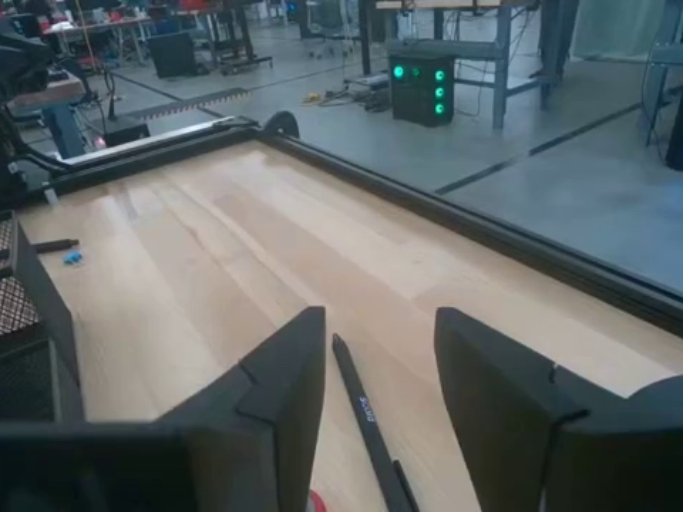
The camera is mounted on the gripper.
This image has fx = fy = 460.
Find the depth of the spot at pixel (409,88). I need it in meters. 3.50
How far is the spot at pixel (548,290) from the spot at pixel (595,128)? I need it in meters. 3.23
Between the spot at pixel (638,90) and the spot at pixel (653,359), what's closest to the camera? spot at pixel (653,359)
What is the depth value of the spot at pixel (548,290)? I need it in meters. 0.34
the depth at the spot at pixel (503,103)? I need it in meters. 3.18
